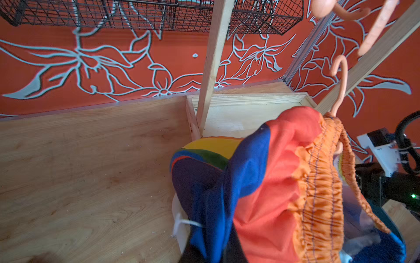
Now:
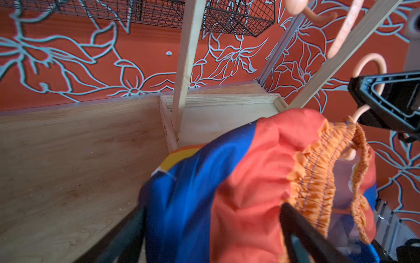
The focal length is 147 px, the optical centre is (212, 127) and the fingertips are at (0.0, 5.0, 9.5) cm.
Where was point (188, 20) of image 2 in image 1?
[216, 25]
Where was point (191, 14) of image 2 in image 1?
[218, 19]
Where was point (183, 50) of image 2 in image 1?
[210, 53]
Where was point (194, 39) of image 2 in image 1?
[221, 42]
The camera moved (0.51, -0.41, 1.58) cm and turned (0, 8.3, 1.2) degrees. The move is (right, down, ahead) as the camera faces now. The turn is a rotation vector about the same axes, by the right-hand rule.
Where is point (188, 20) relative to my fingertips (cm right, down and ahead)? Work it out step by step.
In image 1: (216, 25)
Lens distortion: small
Without the rotation = (216, 25) rotated by (0, -8.3, -1.2) degrees = (192, 24)
Disparity in x = 192 - 188 = 4 px, too small to triangulate
Estimated depth: about 23.2 cm
Right of the camera: about -3.8 cm
Down from the camera: about -15.8 cm
Offset = (right, down, depth) - fingertips = (-3.8, -15.8, 23.2) - (0.0, 5.0, 9.5) = (-3.8, -20.8, 13.7) cm
Between the fingers? no
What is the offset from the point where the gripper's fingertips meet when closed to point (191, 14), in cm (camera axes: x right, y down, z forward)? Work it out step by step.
In image 1: (218, 19)
Lens distortion: small
Without the rotation = (218, 19) rotated by (0, -8.3, -1.2) degrees = (194, 19)
Disparity in y = 19 - 14 = 5 px, too small to triangulate
Estimated depth: about 22.2 cm
Right of the camera: about -3.2 cm
Down from the camera: about -15.9 cm
Offset = (right, down, depth) - fingertips = (-3.2, -15.9, 22.2) - (0.0, 5.0, 9.5) = (-3.2, -20.9, 12.7) cm
Between the fingers? no
